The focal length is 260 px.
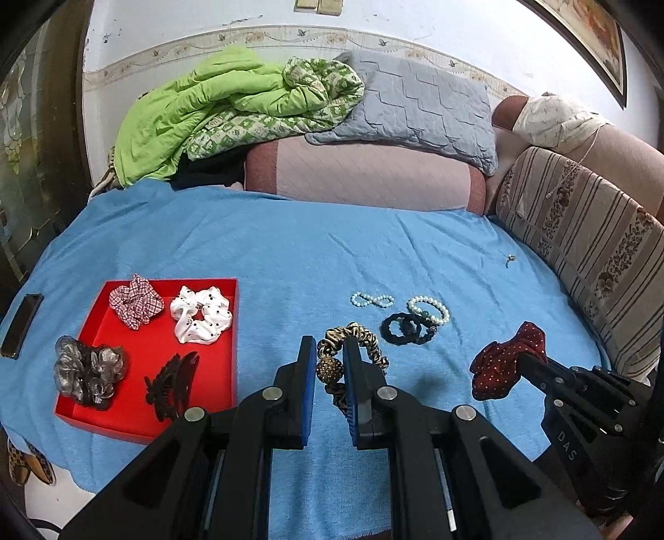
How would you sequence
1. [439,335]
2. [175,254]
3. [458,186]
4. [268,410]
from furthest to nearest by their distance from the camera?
[458,186]
[175,254]
[439,335]
[268,410]

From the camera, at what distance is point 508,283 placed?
478 millimetres

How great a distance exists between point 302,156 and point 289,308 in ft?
1.552

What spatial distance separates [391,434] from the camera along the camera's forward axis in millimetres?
61

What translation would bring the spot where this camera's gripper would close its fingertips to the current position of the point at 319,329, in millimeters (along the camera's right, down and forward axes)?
(-14, 36, 211)

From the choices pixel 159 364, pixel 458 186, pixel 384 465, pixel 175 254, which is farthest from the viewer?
pixel 458 186

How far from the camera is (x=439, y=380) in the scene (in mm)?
292

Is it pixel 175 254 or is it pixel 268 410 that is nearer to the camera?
pixel 268 410

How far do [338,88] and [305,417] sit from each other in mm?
755

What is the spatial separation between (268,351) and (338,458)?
0.507 ft

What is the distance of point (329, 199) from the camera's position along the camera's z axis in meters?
0.710

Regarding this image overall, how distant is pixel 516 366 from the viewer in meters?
0.151

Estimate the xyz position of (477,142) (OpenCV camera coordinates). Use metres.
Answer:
(0.498, -0.457, 0.668)

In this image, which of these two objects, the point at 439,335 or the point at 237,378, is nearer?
the point at 237,378

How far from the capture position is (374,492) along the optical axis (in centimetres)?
18.2

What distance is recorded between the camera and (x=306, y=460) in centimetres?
20.3

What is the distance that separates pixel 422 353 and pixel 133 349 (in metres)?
0.393

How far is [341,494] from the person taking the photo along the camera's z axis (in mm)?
179

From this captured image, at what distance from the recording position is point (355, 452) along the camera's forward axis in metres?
0.215

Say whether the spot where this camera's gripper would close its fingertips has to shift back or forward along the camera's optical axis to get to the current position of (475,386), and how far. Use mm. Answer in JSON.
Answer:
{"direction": "forward", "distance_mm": 42}

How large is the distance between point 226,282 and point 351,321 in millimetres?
188

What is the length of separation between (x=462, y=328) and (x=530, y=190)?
0.582 metres

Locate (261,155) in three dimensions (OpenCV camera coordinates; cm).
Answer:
(-19.5, -34.6, 64.7)

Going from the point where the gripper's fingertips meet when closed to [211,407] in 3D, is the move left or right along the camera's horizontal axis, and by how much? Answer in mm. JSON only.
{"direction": "left", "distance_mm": 128}

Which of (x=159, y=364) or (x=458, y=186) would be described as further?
(x=458, y=186)

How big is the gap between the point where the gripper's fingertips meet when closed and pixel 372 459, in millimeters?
176

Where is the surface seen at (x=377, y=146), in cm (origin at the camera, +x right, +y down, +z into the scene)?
(13.9, -38.7, 67.1)
